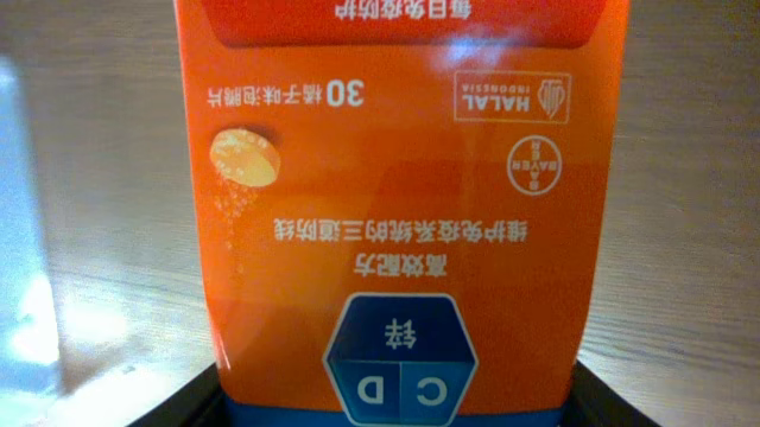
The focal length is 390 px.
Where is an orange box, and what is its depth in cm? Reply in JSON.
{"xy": [401, 119], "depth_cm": 5.7}
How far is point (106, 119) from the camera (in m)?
0.290
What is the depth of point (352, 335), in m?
0.061
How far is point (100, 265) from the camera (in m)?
0.313
